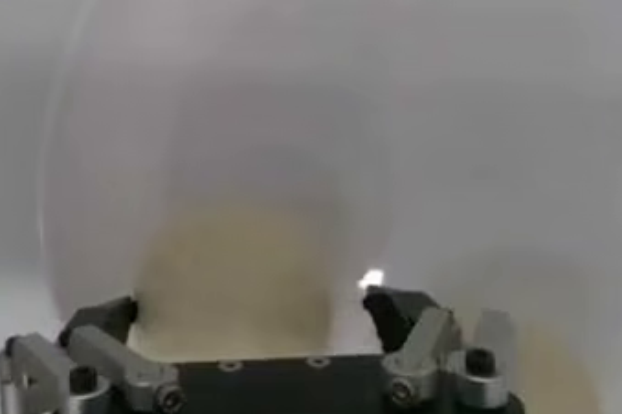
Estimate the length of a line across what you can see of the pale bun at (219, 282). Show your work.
Physical size ≈ 7.9 cm
Edge pixels: (136, 282), (333, 282)
Size in pixels = 333 - 136 = 197 px
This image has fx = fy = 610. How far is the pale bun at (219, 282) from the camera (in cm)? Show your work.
Distance = focal length · physical size / size in pixels = 610 · 7.9 / 197 = 24.5 cm
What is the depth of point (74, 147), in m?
0.25
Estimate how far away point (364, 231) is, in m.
0.25
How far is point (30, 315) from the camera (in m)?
0.25
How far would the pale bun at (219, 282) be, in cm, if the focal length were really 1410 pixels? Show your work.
Distance = focal length · physical size / size in pixels = 1410 · 7.9 / 197 = 56.5 cm
